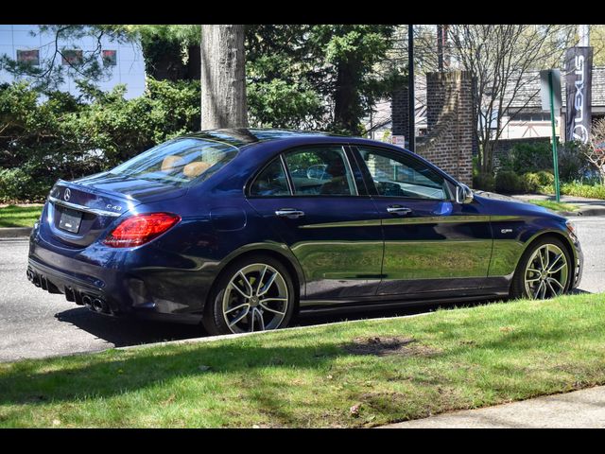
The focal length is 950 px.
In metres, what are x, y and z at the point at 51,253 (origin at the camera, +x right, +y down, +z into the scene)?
(-1.92, 0.21, 7.30)

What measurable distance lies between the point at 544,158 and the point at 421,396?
88.1ft

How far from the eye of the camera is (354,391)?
203 inches

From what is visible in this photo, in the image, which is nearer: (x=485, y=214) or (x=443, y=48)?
(x=485, y=214)

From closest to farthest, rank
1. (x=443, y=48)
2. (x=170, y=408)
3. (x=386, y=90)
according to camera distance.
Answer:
(x=170, y=408) < (x=386, y=90) < (x=443, y=48)

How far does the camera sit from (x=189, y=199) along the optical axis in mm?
6984

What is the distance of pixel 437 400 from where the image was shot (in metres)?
5.11

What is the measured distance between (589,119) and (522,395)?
98.7 feet

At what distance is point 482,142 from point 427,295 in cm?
2449

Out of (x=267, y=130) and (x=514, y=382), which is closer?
(x=514, y=382)

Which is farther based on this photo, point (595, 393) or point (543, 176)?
point (543, 176)

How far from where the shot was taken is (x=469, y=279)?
8352 mm

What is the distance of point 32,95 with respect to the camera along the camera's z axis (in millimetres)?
21344

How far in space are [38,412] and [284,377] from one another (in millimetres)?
1371

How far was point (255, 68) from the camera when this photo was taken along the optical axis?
25062 mm

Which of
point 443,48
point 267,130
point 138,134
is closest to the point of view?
point 267,130

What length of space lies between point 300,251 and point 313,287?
33 cm

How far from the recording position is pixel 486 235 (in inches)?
330

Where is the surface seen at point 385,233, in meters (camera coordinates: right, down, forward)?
(0.68, 0.05, 7.84)

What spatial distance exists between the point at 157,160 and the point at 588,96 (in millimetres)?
28970

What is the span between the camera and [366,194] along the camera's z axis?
25.9 feet

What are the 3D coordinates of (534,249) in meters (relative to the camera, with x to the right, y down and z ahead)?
(2.13, 0.20, 8.74)

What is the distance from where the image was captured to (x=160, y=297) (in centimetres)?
680
